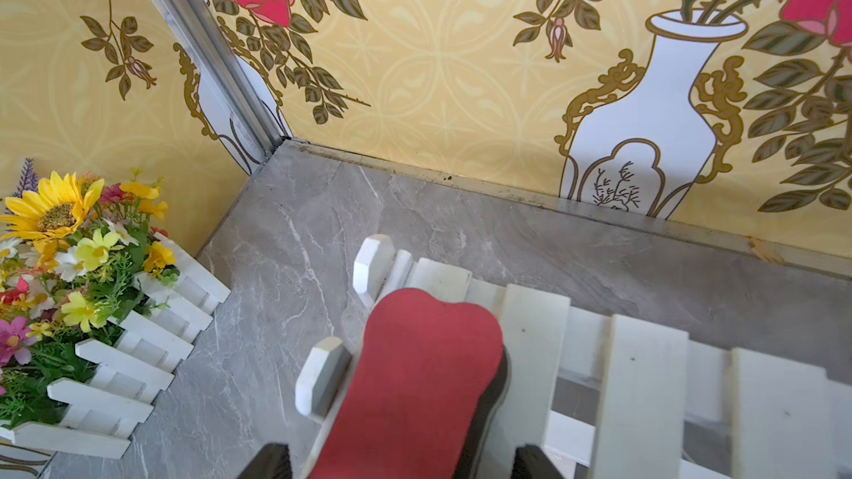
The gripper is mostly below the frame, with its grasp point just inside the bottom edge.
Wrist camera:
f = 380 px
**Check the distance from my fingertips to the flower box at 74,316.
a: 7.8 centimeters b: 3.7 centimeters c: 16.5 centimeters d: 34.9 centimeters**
d

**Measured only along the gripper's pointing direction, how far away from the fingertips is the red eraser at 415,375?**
1.2 centimeters.

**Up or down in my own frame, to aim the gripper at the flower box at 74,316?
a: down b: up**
a

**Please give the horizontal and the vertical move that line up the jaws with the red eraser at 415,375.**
0.5 centimeters to the right / 1.7 centimeters up.

